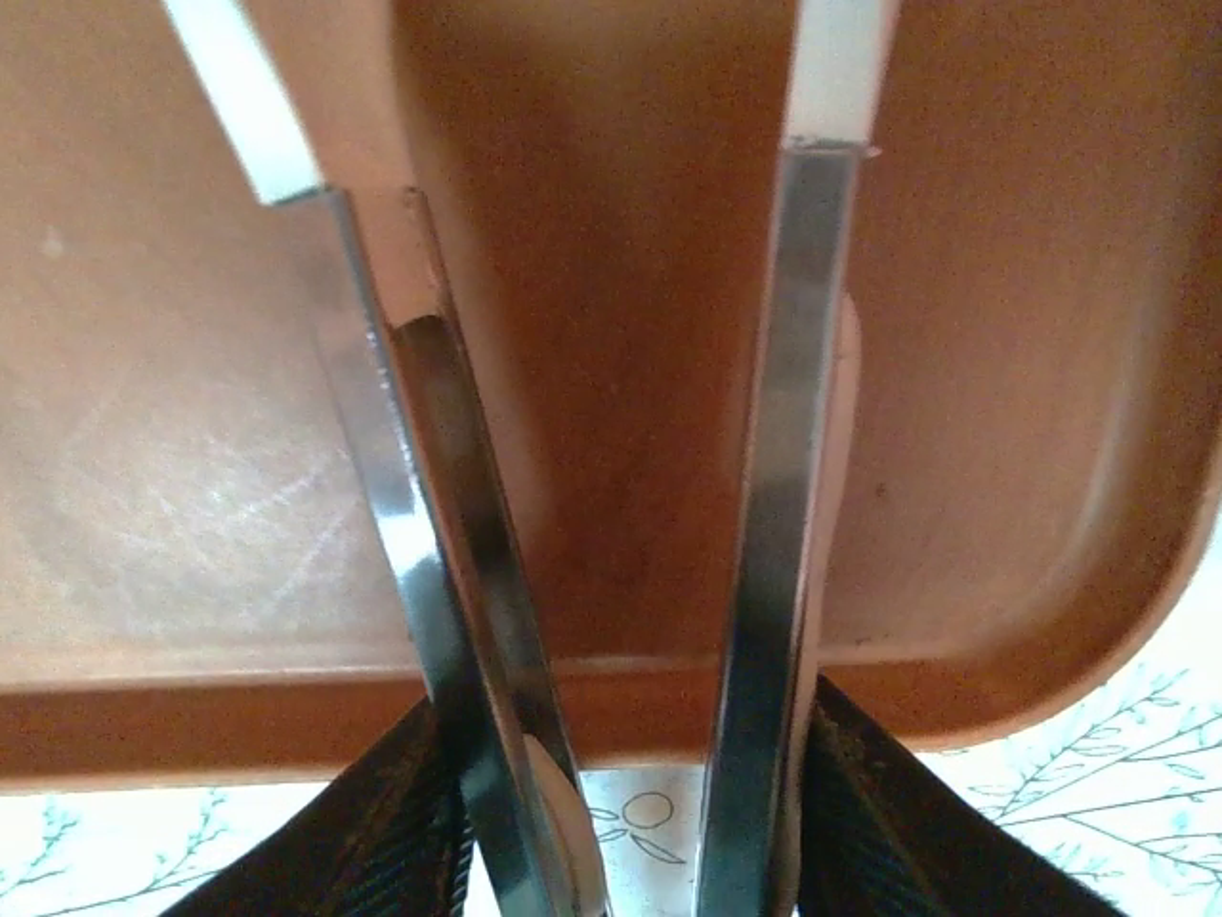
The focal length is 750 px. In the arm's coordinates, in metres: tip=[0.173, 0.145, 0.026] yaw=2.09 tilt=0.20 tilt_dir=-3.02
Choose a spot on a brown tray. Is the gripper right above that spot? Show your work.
Brown tray: pixel (201, 621)
Where the gripper would land: (620, 654)
Offset right in the image ≈ -0.058 m
Offset up in the image ≈ 0.009 m
Image right, in the arm's axes = (cos(yaw), sin(yaw)) = (cos(2.09), sin(2.09)) = (-0.496, 0.868)
Image up, in the arm's axes = (-sin(yaw), cos(yaw)) = (-0.868, -0.496)
Move = offset right × image right + offset up × image up = -0.058 × (-0.496, 0.868) + 0.009 × (-0.868, -0.496) = (0.021, -0.055) m
Goal = tip + move = (0.173, 0.145) + (0.021, -0.055) = (0.194, 0.090) m
Length of the move = √(0.021² + (-0.055)²) = 0.059 m
Lined up (within 0.02 m)? 0.059 ≥ 0.02, so no
